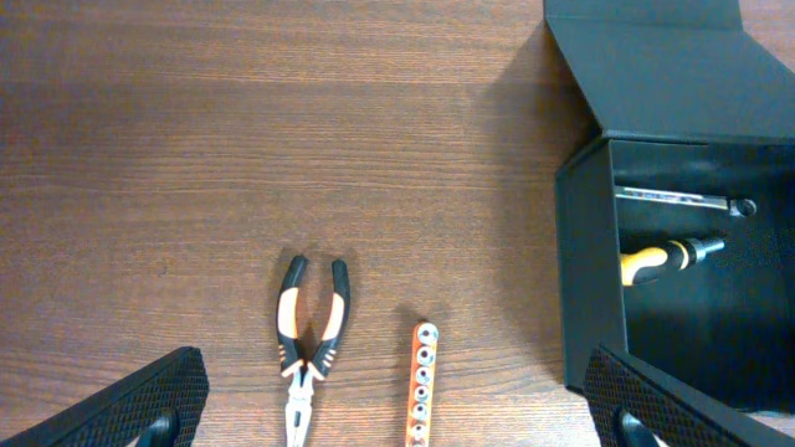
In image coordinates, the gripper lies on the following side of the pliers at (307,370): right.
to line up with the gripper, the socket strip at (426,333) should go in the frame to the left.
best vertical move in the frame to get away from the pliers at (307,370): up
